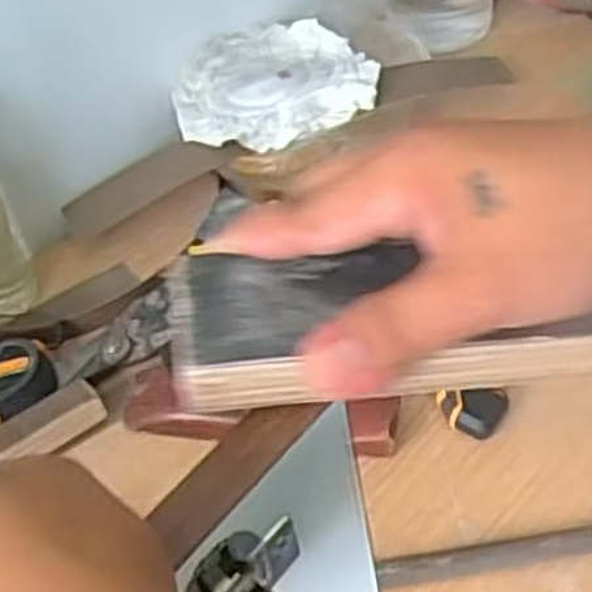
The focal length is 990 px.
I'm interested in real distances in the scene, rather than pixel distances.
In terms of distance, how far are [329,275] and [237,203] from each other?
0.493 meters

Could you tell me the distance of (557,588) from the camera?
2.005 ft

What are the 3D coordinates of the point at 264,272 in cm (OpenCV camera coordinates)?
(-1.0, -0.8, 33.2)

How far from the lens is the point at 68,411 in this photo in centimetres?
70.4

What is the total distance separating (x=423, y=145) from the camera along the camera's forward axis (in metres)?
0.294

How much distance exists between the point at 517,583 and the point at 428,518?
0.234 ft

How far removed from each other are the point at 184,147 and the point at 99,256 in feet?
0.389

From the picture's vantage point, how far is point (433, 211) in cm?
29.1

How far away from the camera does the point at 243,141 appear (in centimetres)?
84.3

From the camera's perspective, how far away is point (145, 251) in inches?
33.41

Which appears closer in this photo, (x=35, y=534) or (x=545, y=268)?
(x=35, y=534)

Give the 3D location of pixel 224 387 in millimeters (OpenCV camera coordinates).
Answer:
(-22, 28, 304)

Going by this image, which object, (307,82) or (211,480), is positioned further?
(307,82)

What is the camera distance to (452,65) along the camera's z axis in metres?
0.928

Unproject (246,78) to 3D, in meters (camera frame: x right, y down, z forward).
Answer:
(-0.044, -0.194, 0.895)

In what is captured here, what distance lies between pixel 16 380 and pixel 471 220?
1.685ft

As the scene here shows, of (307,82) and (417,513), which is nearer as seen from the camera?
(417,513)

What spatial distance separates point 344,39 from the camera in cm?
92.8

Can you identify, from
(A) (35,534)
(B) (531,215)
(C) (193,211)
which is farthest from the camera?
(C) (193,211)

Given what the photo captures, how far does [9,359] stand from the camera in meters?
0.731

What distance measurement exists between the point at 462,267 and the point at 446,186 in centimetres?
2.5

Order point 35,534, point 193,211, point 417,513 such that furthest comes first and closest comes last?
1. point 193,211
2. point 417,513
3. point 35,534

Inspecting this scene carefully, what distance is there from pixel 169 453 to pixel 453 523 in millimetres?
210
